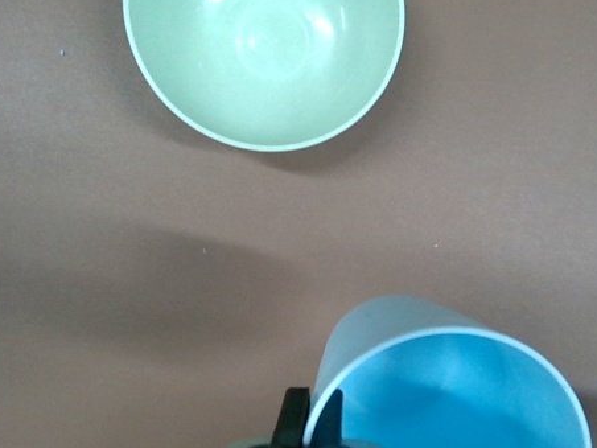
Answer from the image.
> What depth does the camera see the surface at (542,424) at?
Estimated at 6 inches.
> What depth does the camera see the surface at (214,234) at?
Estimated at 12 inches.
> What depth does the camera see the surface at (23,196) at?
Estimated at 12 inches.
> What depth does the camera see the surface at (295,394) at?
Estimated at 6 inches.
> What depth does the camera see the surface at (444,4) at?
Estimated at 12 inches.
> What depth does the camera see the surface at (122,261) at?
Estimated at 12 inches.
